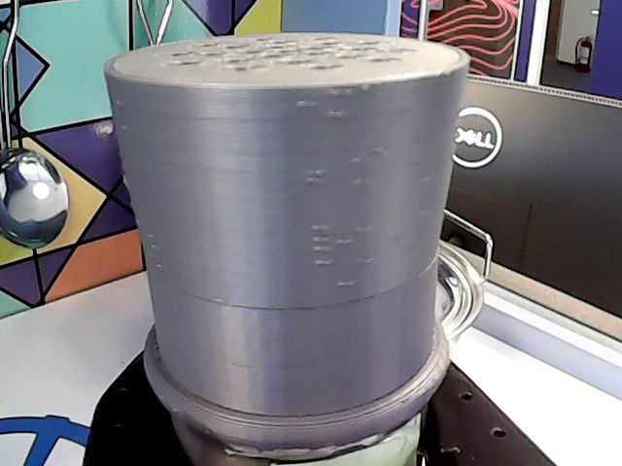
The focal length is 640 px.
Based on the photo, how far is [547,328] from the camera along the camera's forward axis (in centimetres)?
24.1

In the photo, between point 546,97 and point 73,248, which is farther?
point 546,97

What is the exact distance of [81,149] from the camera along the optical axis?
255mm

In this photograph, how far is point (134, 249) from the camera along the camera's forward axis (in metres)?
0.29

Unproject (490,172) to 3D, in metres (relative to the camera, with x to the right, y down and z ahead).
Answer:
(0.139, -0.052, 0.561)

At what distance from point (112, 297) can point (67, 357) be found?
0.04 meters

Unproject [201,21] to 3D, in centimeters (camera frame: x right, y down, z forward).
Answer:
(-5.6, -8.9, 26.5)

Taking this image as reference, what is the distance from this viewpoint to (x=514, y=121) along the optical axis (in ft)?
1.77

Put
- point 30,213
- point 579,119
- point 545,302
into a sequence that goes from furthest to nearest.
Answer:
point 579,119 → point 545,302 → point 30,213

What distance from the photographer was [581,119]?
51.2cm

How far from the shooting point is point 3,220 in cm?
21.8

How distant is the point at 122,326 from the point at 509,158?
39.2cm

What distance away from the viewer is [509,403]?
22.1cm

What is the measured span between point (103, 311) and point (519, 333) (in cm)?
17.2

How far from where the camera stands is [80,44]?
23.9cm

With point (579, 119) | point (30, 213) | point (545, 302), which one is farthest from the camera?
point (579, 119)

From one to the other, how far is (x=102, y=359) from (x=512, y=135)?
1.351ft

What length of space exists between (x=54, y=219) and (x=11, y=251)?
3.5cm

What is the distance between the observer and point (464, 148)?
56.7cm

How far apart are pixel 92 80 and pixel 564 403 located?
217 mm

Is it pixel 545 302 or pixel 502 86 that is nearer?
pixel 545 302

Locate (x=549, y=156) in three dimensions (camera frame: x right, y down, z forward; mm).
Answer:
(183, -62, 531)
